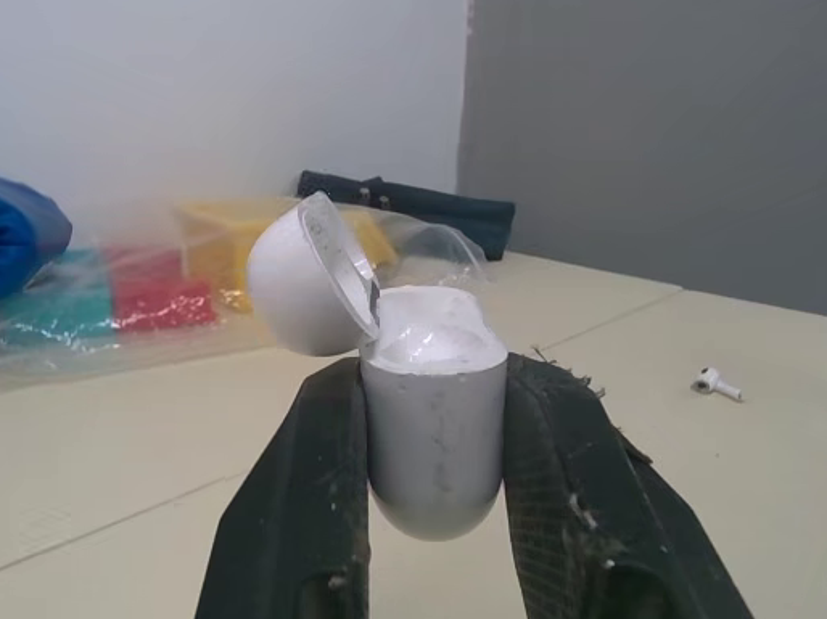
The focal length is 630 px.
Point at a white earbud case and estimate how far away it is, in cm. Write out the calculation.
Location: (428, 428)
Opposite edges: (301, 203), (492, 503)
Size in pixels = √((492 - 301)² + (503 - 203)²) = 356 px
Physical size ≈ 4.9 cm
Depth = focal length × physical size / size in pixels = 630 × 4.9 / 356 = 8.7 cm
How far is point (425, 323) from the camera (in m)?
0.087
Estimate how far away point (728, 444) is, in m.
0.328
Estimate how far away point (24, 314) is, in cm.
41.4
